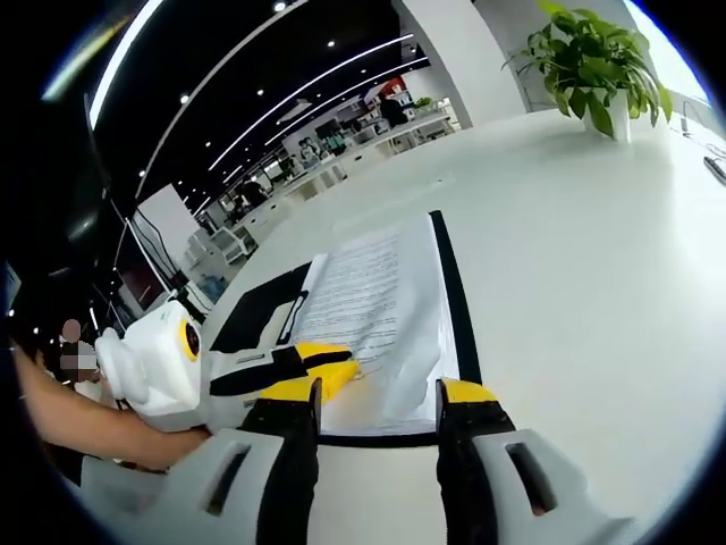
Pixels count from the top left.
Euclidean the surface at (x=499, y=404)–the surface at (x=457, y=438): 2.7 centimetres
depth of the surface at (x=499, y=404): 7.5 centimetres
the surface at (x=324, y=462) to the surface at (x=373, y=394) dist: 7.2 centimetres
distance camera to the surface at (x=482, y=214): 29.3 centimetres
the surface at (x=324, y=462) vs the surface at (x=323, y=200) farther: the surface at (x=323, y=200)
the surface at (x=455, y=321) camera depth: 18.9 centimetres
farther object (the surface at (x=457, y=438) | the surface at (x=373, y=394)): the surface at (x=373, y=394)
